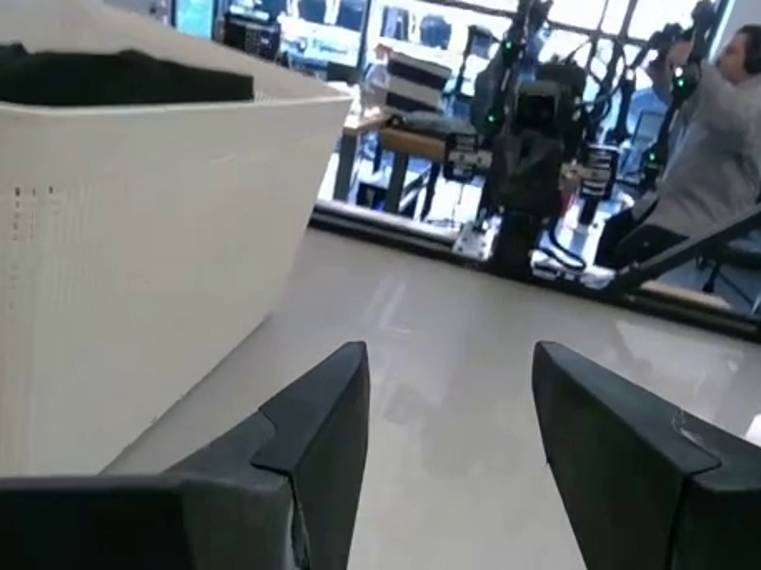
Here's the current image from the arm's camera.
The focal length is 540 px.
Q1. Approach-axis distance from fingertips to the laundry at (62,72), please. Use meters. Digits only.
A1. 0.316

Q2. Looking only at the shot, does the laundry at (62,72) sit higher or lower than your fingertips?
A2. higher

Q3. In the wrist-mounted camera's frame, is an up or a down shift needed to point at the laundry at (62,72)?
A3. up

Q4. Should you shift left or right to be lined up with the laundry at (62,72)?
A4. left

